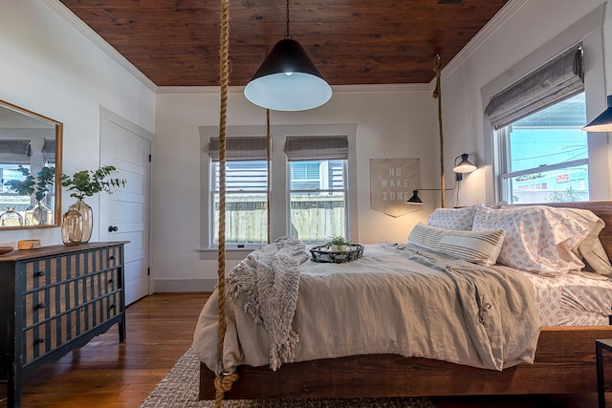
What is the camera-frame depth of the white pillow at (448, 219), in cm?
237.9
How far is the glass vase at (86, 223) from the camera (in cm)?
235.9
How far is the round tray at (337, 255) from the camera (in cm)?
194.1
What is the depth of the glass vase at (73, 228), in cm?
226.0
